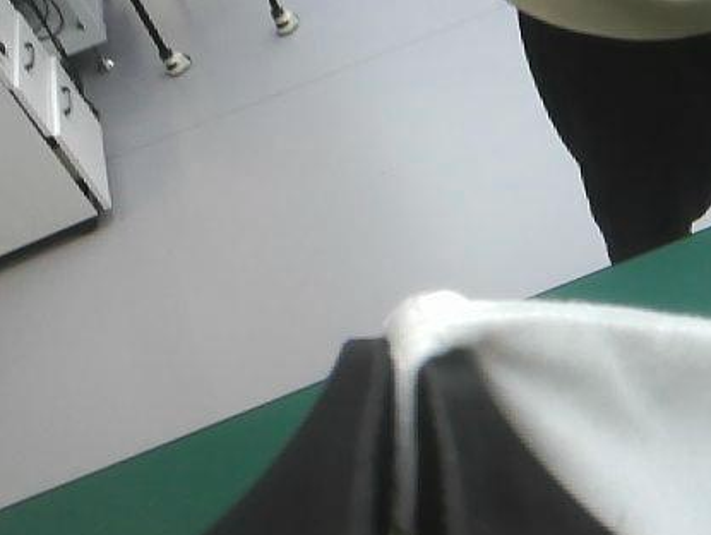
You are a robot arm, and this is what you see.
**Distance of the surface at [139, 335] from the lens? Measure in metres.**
1.92

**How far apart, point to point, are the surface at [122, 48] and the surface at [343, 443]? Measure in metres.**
2.97

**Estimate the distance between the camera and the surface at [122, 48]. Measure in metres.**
2.85

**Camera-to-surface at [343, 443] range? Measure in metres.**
0.09

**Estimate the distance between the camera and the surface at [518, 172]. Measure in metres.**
1.86

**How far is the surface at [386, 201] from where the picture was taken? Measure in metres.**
1.94

